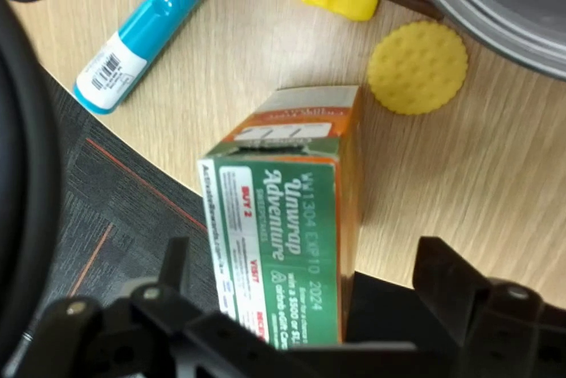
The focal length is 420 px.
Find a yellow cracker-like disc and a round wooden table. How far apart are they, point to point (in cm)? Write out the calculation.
Yellow cracker-like disc: at (418, 66), depth ≈ 21.9 cm
Round wooden table: at (481, 170), depth ≈ 23.4 cm
Gap across the image ≈ 6.8 cm
Depth gap = 23.4 − 21.9 = 1.5 cm
Distance = √(gap across the image² + depth gap²) = √(6.8² + 1.5²) = 7.0 cm
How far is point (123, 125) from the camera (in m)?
0.296
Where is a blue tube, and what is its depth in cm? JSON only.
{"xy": [128, 57], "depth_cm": 24.2}
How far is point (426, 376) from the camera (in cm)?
8.9
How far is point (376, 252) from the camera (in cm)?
27.5
